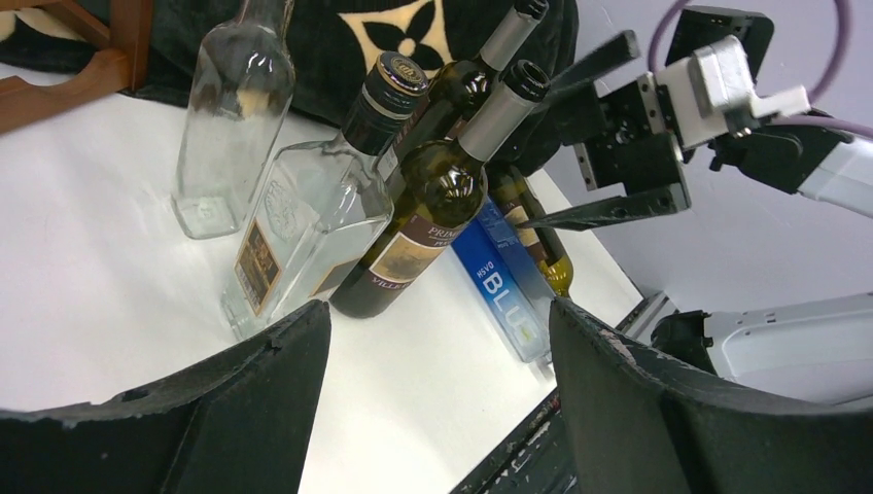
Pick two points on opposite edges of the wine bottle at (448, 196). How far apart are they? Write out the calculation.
True size ≈ 6.8 cm
Edge pixels: (403, 162), (474, 216)
Size in pixels = sqrt((474 - 403)^2 + (216 - 162)^2) = 89 px
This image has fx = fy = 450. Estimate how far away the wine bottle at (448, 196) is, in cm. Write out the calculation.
Distance from the camera = focal length * true size / size in pixels = 450 * 6.8 / 89 = 34.4 cm
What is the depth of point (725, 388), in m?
0.074
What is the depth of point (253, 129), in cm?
33.1
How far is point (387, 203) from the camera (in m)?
0.291
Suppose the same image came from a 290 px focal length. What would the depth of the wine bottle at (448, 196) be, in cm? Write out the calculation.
Distance from the camera = focal length * true size / size in pixels = 290 * 6.8 / 89 = 22.2 cm
